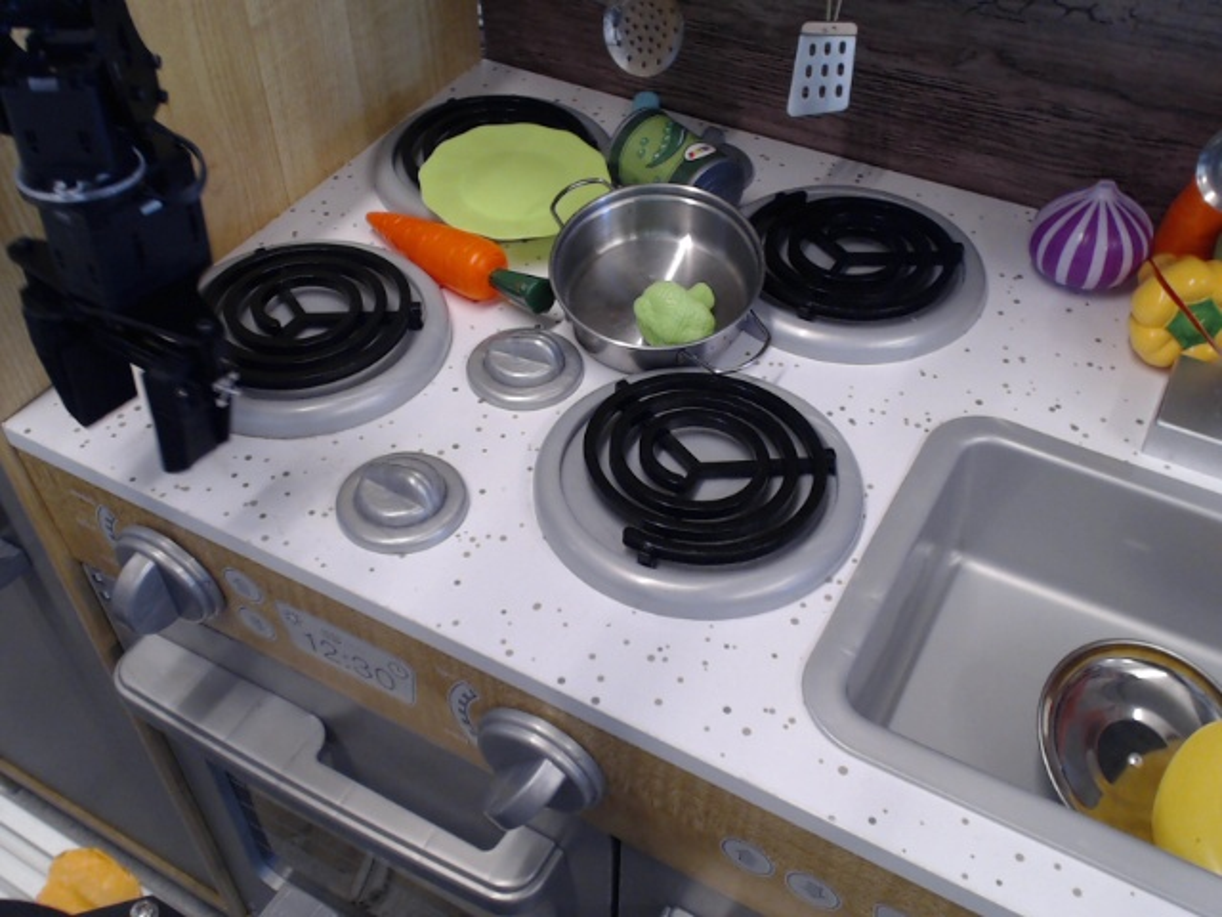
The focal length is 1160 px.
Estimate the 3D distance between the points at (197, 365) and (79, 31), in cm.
11.2
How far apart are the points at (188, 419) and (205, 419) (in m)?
0.02
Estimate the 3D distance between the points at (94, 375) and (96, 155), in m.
0.11
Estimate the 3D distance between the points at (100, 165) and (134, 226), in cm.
2.6
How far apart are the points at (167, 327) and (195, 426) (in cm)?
4.9
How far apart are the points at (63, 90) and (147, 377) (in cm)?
9.5
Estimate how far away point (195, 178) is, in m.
0.40
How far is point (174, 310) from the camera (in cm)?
39.3
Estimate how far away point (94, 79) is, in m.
0.35
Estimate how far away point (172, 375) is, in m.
0.39
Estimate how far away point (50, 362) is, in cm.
42.9
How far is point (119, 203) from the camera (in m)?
0.38
